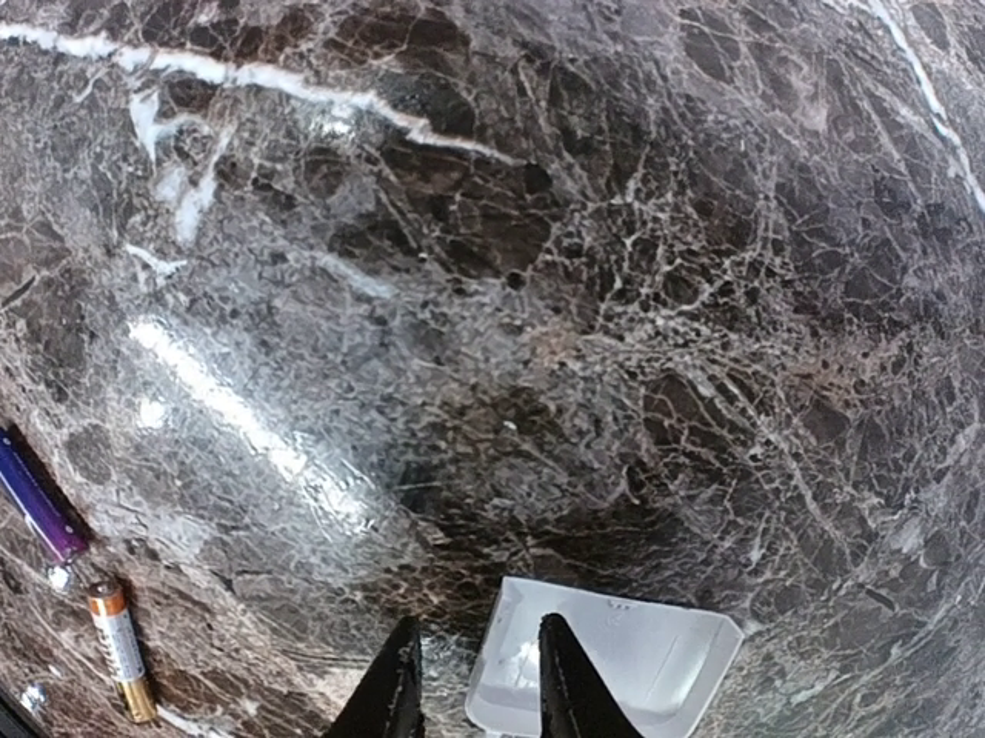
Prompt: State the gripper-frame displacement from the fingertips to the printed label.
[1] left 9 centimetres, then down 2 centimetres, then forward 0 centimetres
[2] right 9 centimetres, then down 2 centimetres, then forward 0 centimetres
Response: 1

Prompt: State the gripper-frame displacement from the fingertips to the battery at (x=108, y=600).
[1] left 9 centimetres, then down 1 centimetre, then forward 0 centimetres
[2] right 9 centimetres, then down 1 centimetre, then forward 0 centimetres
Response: 1

